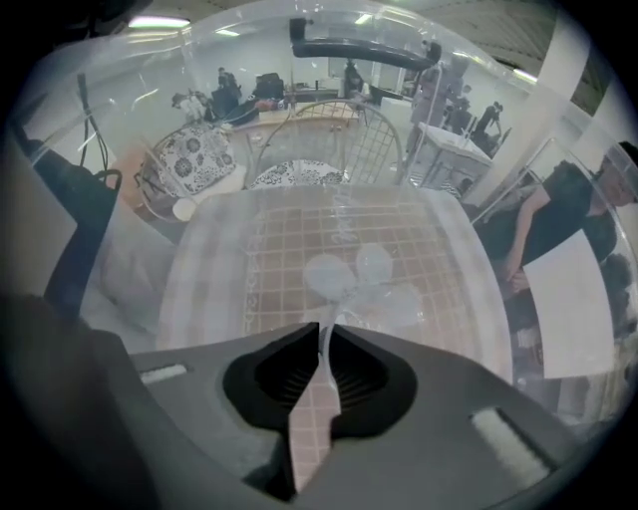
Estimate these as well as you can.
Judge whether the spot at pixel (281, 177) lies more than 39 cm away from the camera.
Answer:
Yes
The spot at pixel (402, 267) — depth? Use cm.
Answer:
22.2 cm
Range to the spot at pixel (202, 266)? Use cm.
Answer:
22.0 cm
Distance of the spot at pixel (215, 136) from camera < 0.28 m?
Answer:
No
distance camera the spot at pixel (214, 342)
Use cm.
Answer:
16.9 cm
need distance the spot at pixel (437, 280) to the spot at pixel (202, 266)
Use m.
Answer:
0.396 m
